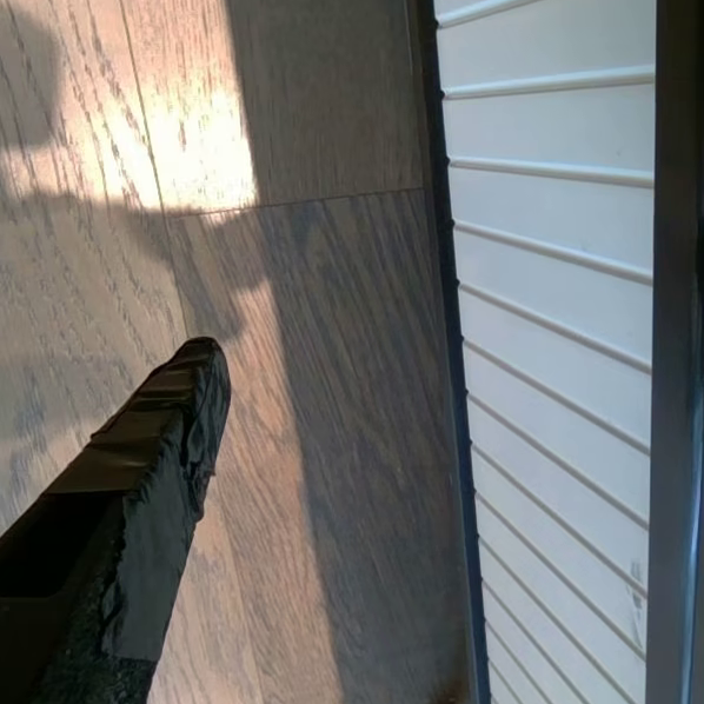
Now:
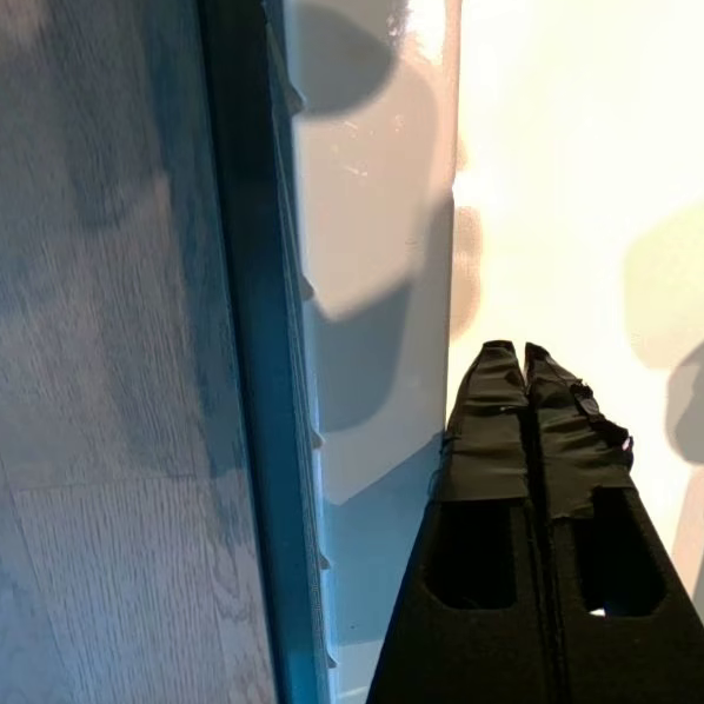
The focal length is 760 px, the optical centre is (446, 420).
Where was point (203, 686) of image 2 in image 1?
out of view
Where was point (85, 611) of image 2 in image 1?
out of view
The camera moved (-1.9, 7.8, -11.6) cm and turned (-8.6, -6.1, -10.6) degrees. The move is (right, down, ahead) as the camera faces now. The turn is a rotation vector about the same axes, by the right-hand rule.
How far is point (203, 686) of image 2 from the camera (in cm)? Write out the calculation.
Same point in image 1: out of view, so can't triangulate
Depth ~ 68.3 cm
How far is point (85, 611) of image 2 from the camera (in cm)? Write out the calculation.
Same point in image 1: out of view, so can't triangulate
Depth ~ 60.9 cm
